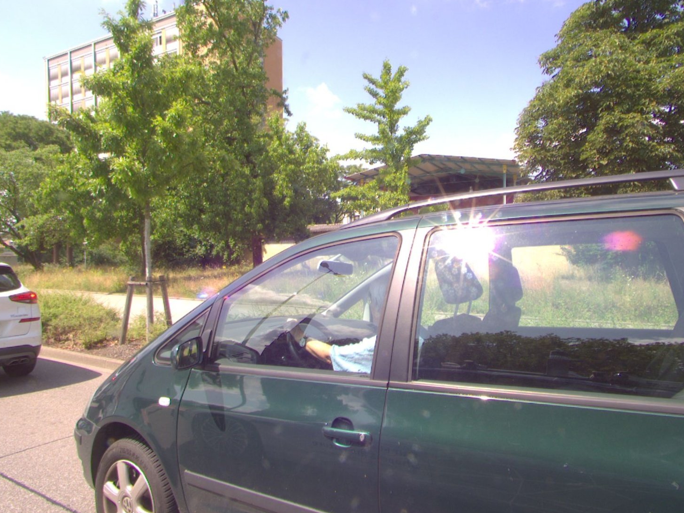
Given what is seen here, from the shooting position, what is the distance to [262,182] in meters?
19.4

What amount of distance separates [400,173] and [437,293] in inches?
603

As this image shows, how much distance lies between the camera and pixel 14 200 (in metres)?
27.5

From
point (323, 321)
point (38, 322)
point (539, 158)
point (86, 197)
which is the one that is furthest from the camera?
point (86, 197)

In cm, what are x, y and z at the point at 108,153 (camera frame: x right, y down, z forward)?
(-379, -160, 754)

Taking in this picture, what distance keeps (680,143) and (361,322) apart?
43.2 feet

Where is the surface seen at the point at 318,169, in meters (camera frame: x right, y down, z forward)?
(-0.87, -3.17, 17.63)

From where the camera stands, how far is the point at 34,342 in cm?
608

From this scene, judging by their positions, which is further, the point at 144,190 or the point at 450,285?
the point at 144,190

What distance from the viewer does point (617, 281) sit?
4.40 ft

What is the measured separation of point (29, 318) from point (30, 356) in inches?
18.6

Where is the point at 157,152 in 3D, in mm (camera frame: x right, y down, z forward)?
(-2954, -1600, 7439)

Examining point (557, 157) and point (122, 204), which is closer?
point (122, 204)

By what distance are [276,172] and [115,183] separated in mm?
12213

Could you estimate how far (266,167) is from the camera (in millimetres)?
21610

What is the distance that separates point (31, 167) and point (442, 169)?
3610cm

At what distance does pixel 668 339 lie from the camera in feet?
7.95

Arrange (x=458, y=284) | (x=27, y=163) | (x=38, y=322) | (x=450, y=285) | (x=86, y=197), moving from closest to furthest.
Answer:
(x=458, y=284) → (x=450, y=285) → (x=38, y=322) → (x=86, y=197) → (x=27, y=163)

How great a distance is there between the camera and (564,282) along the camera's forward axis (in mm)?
1407

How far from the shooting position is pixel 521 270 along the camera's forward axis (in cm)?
145

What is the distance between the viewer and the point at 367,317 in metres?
3.41

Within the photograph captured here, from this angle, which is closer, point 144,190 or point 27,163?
point 144,190

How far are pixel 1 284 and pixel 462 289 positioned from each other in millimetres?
6694
